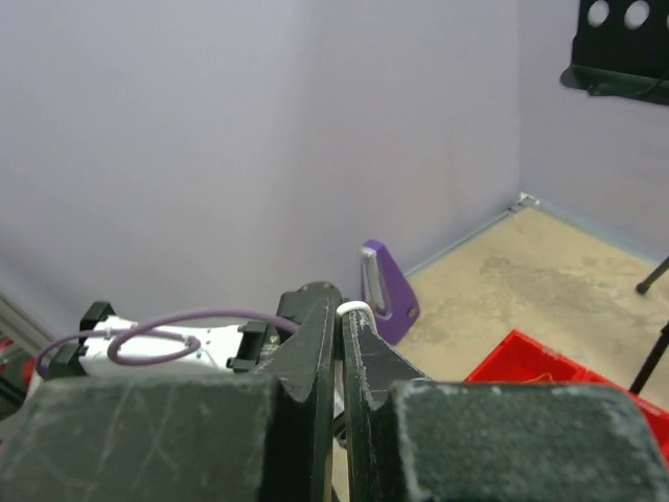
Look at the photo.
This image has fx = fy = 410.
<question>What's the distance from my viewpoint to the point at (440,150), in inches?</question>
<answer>34.8 inches</answer>
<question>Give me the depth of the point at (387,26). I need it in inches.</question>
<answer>27.7 inches</answer>
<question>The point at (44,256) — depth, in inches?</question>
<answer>25.3 inches</answer>
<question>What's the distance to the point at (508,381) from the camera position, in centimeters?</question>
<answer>68.1 centimeters</answer>
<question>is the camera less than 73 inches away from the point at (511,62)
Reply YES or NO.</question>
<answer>YES</answer>
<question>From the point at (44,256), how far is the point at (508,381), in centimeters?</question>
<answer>77.6 centimeters</answer>
